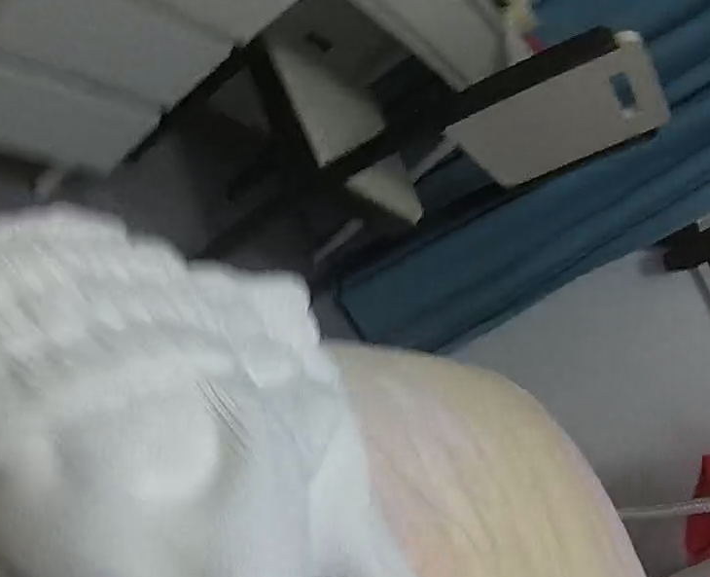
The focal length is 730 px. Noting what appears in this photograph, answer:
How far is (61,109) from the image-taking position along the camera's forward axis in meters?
1.02

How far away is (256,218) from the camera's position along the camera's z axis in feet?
4.30

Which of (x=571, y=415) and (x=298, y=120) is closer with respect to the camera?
(x=298, y=120)

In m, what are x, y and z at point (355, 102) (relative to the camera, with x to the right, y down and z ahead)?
(0.011, -0.410, 1.569)

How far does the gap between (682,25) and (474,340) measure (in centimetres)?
105.6

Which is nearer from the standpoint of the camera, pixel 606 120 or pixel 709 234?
pixel 606 120

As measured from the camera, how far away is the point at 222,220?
1.69 metres

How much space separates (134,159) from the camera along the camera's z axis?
4.997ft

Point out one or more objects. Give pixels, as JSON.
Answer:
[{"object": "white cotton garment", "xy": [85, 445]}, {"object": "pastel bedspread", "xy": [493, 445]}]

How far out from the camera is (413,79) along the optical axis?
1766mm

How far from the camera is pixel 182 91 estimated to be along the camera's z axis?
1.12 metres

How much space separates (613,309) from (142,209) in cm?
120.6

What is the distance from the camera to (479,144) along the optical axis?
1.26m

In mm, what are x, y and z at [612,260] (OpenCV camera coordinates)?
(637, -87, 1717)

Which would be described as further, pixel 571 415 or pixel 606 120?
pixel 571 415

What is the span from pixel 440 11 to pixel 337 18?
20.24 inches

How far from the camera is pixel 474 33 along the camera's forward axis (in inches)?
50.04

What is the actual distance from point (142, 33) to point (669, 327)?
1445 millimetres
